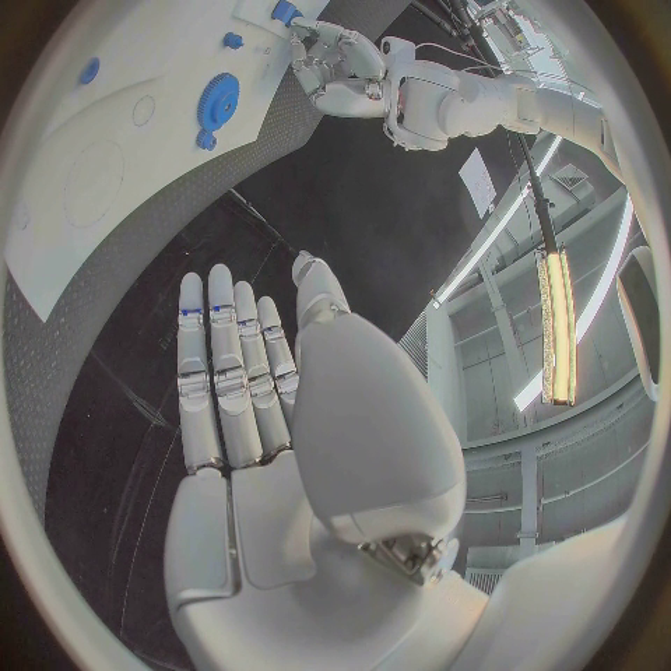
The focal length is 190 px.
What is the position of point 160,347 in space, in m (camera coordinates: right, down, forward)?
(-0.615, 0.036, 0.524)

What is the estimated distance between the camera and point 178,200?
0.623ft

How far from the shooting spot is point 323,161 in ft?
2.574

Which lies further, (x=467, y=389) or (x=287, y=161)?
(x=467, y=389)

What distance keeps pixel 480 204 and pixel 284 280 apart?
1235mm

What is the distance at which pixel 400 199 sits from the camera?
877 millimetres

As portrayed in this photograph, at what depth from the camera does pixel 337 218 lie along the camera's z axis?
93.7 centimetres

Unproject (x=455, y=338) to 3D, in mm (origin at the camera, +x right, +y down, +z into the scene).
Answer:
(2300, 59, 3005)

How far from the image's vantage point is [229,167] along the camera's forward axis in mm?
265

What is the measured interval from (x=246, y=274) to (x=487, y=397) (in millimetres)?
3426

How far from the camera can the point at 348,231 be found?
0.967 metres

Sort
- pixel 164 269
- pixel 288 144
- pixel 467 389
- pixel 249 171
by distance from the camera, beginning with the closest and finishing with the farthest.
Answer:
pixel 249 171 → pixel 288 144 → pixel 164 269 → pixel 467 389

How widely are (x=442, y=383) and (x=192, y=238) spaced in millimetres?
2704

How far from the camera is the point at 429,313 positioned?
242.5 centimetres

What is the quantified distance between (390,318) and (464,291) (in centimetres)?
287.7

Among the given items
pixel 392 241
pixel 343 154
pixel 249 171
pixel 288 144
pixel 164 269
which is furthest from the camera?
pixel 392 241

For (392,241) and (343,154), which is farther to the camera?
(392,241)

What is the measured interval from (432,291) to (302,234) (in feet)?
2.781

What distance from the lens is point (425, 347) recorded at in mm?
2081

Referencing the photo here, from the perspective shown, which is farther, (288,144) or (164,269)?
(164,269)

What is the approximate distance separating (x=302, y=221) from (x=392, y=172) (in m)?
0.524

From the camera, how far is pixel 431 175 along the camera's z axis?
2.642ft

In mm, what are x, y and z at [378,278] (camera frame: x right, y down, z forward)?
(290, -266, 1079)
